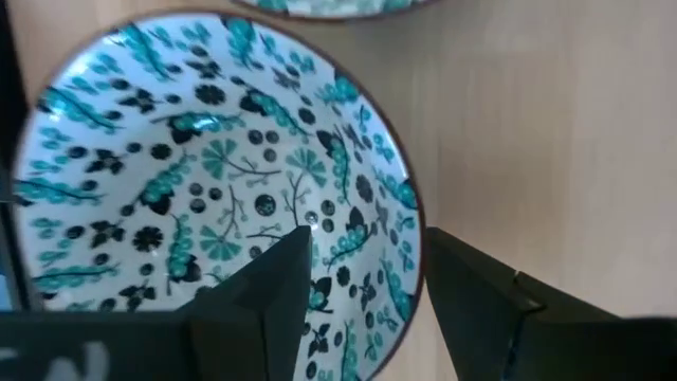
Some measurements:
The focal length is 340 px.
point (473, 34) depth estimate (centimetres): 12.9
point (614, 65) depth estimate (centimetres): 12.3
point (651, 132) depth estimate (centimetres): 12.4
